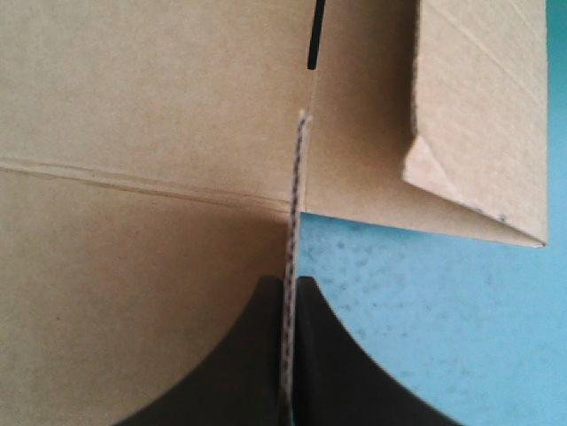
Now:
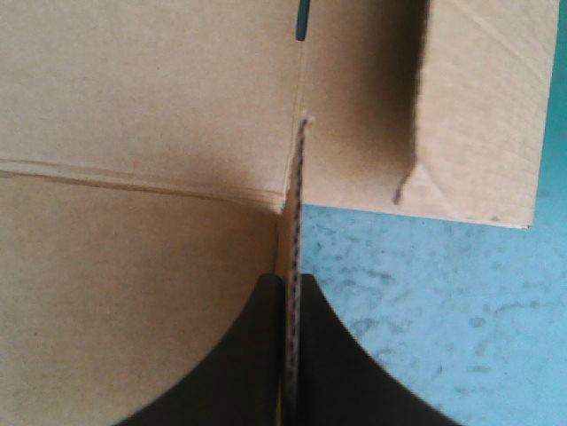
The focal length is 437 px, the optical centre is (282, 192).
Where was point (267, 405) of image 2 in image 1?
on the gripper
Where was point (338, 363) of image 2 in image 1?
on the gripper
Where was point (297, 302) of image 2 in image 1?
on the gripper
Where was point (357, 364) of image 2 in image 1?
on the gripper
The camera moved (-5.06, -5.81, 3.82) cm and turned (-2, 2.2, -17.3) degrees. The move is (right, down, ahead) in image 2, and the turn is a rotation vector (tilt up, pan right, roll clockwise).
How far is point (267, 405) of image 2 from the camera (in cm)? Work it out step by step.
Same point in image 1: it moves with the camera, so can't triangulate
Depth: about 6.5 cm
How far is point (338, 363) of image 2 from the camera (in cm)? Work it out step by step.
Same point in image 1: it moves with the camera, so can't triangulate
Depth: about 7.8 cm
